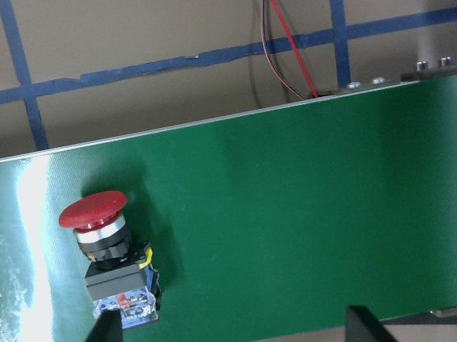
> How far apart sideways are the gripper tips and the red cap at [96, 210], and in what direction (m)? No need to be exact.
left by 0.07
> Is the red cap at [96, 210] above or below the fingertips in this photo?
above
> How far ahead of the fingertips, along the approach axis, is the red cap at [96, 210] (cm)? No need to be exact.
5
